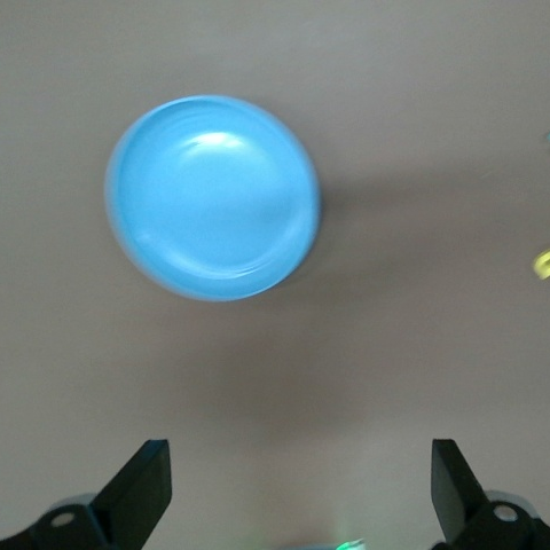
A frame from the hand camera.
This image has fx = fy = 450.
Measured sideways from the fingers, the position of the blue plate located at (213, 191) is 4.2 in to the left.
Pointing the TCP at the blue plate located at (213, 191) means moving it in the image up.
The approach-axis offset between the TCP and the blue plate located at (213, 191) is 11.3 in.
